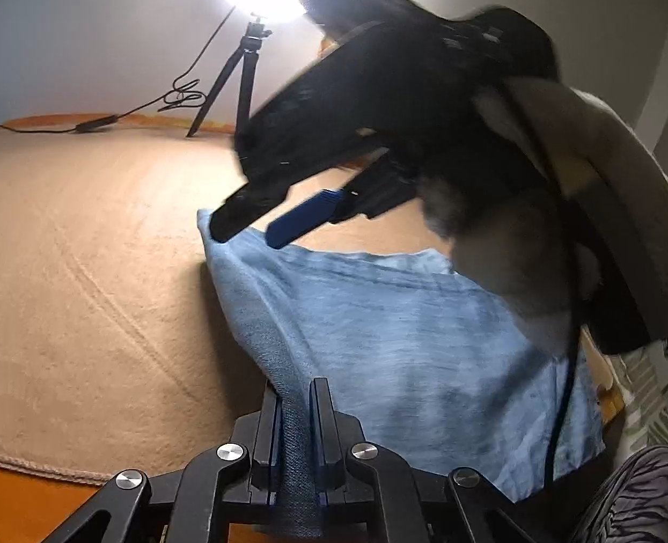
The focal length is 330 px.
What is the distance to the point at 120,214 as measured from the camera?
24.1 centimetres

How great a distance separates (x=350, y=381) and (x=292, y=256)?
0.380 ft

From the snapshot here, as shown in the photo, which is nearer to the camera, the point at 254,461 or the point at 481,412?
the point at 254,461

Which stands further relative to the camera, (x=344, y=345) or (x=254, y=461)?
(x=344, y=345)

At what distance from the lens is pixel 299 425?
10.3cm

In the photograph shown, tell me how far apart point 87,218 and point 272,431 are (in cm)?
25.1

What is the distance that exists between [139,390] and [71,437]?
0.046m

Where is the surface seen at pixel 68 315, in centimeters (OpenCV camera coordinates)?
(-16.1, 2.3, 15.2)

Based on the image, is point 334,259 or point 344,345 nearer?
point 344,345

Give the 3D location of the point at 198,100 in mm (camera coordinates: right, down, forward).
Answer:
(-226, -306, 488)

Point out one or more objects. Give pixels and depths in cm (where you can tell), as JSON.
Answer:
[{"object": "blue denim pants", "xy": [411, 343], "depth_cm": 24.1}, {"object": "beige blanket", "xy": [35, 279], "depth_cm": 15.7}, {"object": "tripod", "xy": [248, 87], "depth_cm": 41.4}, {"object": "black cable", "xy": [89, 123]}]

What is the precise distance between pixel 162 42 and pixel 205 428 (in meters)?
0.572

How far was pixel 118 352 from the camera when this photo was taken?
150 mm

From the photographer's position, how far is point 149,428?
128 millimetres

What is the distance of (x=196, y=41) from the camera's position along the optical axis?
418mm

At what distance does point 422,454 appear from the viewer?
16.4cm

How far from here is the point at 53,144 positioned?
0.298 meters

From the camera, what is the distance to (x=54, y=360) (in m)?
0.128
